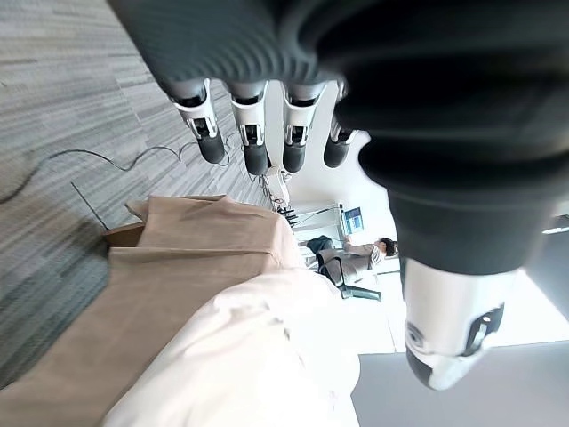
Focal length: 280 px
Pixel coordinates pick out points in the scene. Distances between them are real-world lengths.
Between the point at (x=524, y=199) and the point at (x=534, y=152), the distance is 0.4in.
The point at (x=524, y=199) lies at roughly 2.6in from the camera.
The estimated distance from the point at (x=431, y=152) to the point at (x=444, y=376) is 4.3in.
The point at (x=61, y=109) has a depth from the camera of 31.0in.
The photo places the point at (x=367, y=131) at a depth of 3.0in.
The range from the camera to the point at (x=534, y=152) is 2.4in.
In the depth comparison of the point at (x=444, y=376) and the point at (x=431, y=152), the closer one is the point at (x=431, y=152).
